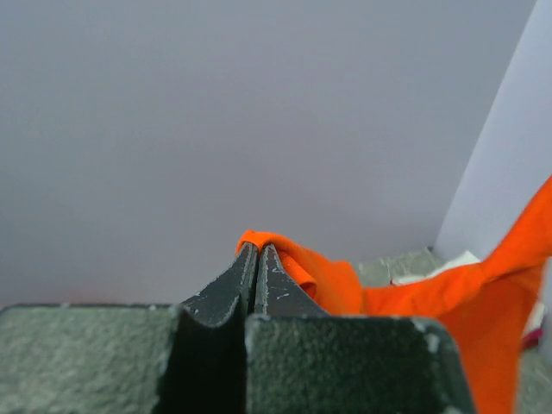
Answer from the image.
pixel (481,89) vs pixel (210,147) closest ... pixel (210,147)
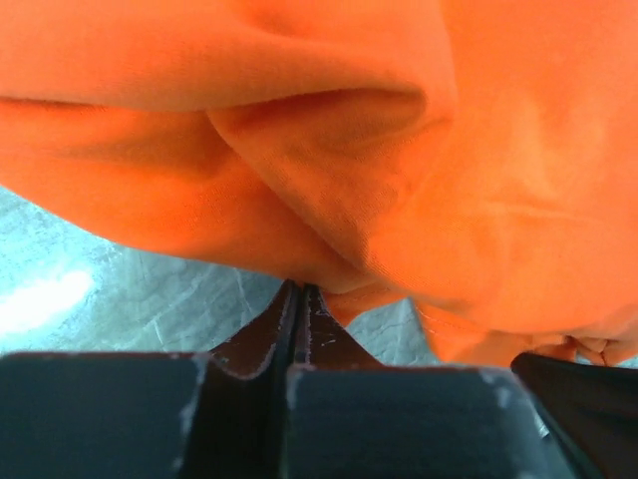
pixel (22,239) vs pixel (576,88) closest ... pixel (22,239)
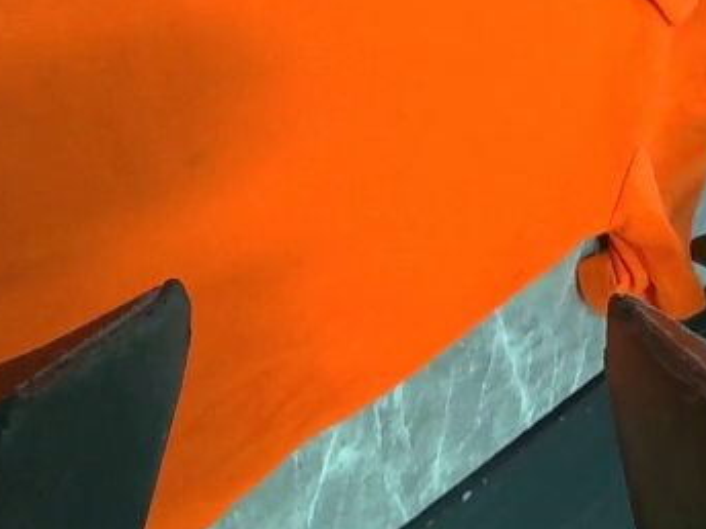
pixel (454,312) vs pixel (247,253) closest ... pixel (247,253)
